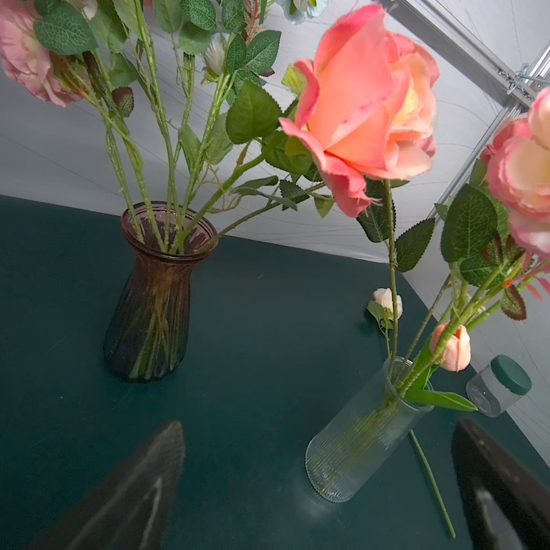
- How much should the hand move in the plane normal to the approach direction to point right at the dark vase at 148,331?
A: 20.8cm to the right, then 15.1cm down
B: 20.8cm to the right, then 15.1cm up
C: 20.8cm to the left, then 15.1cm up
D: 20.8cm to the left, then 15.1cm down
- D: 20.8cm to the left, then 15.1cm down
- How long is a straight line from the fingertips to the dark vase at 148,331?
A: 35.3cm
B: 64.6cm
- A: 35.3cm
